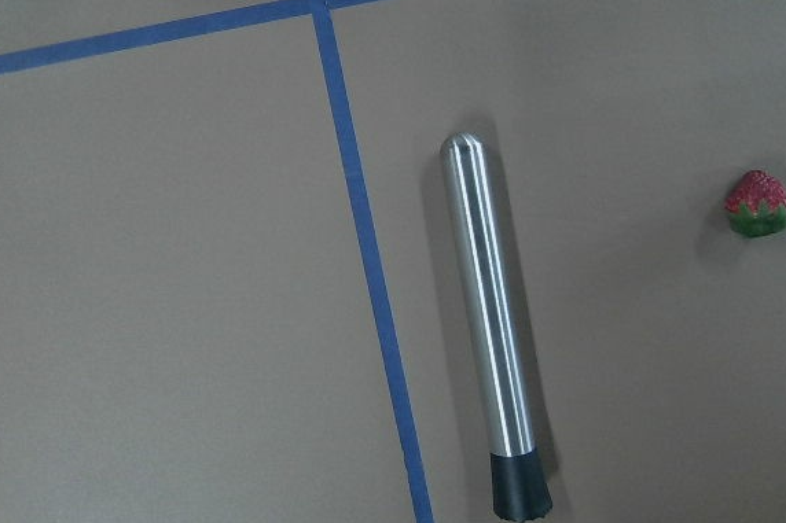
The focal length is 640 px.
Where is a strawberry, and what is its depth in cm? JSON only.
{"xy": [757, 203], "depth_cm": 33.5}
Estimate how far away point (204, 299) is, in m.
0.349
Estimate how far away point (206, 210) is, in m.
0.346
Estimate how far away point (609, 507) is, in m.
0.368
